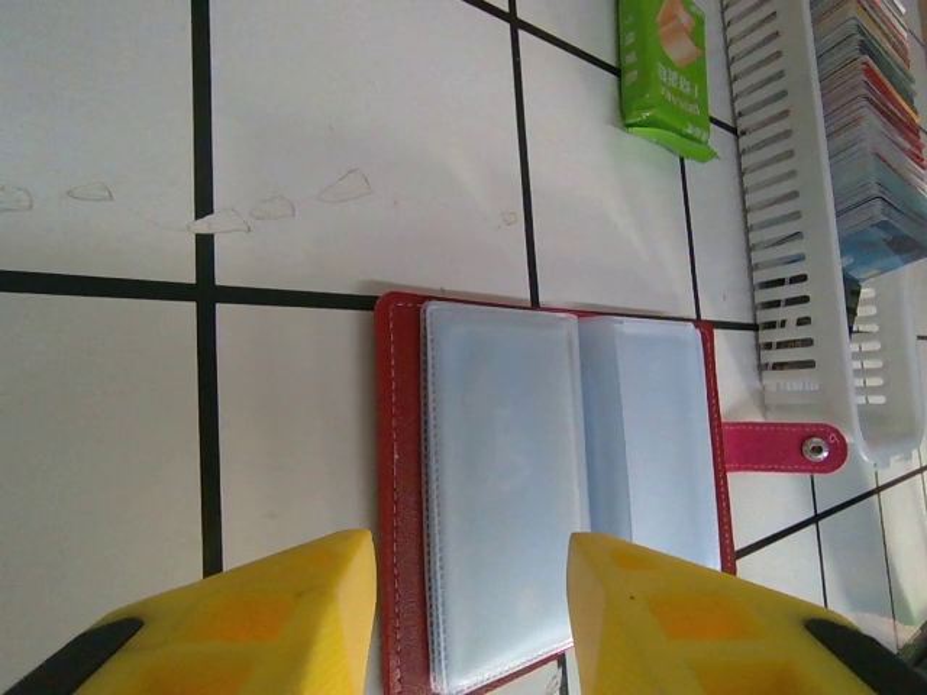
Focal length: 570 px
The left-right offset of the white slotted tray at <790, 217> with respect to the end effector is 5.8 in right.
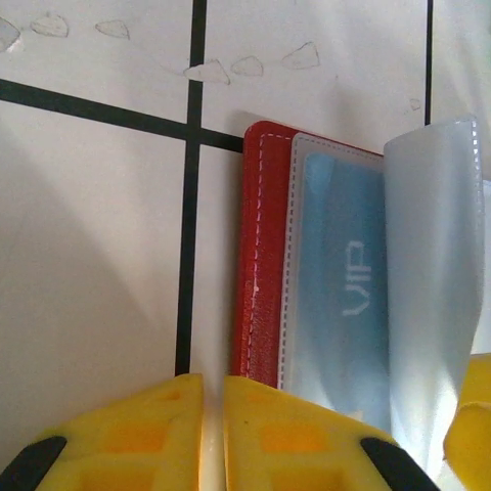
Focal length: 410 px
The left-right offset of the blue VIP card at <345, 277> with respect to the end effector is 1.5 in right.
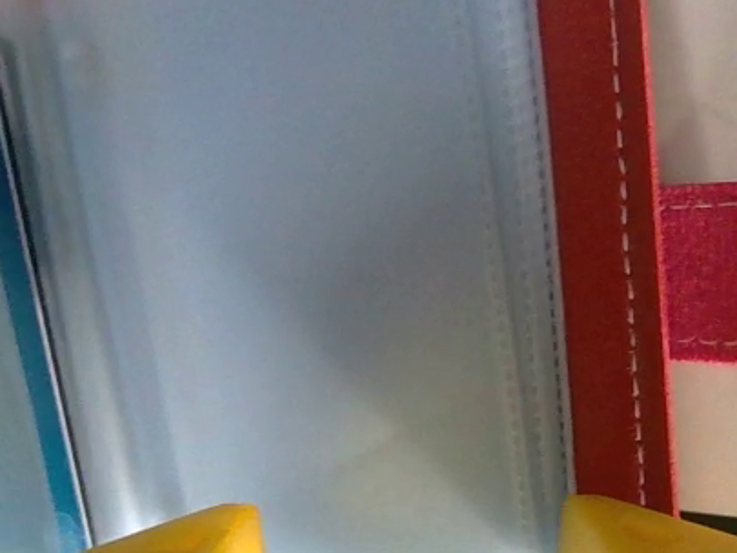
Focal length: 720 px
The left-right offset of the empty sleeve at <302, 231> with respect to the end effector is 0.5 in left.
